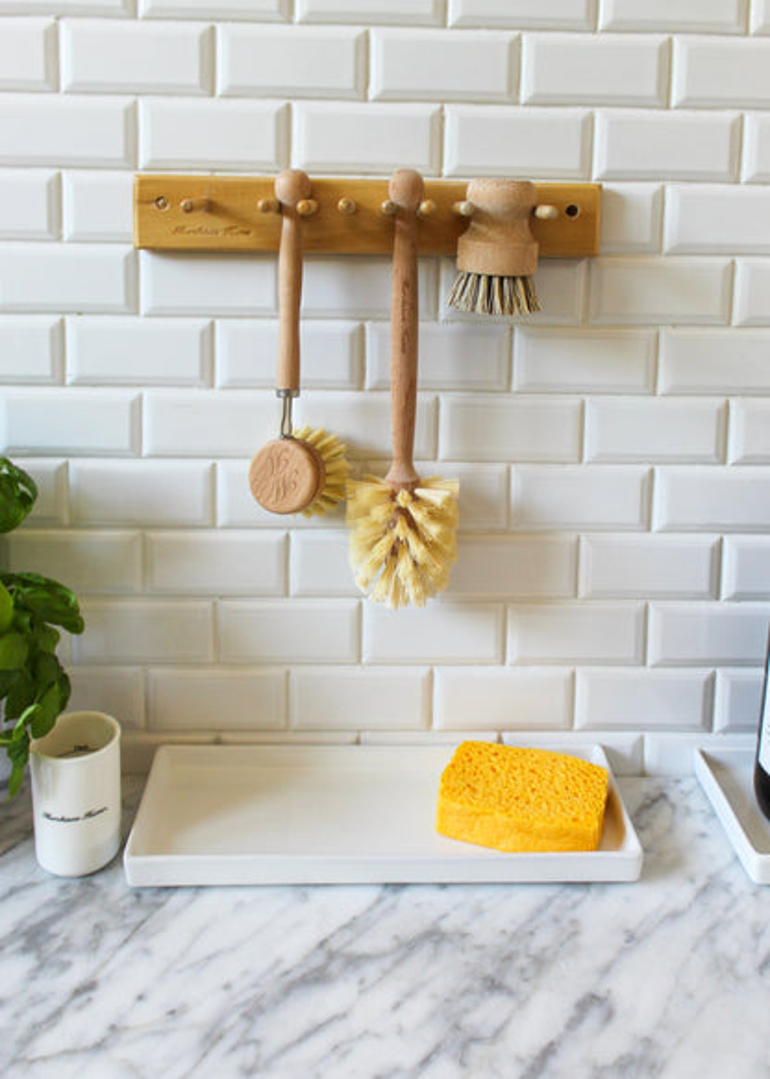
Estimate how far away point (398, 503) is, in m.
0.900
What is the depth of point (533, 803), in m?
0.898
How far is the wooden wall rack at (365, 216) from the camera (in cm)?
89.0
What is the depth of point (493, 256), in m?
0.859
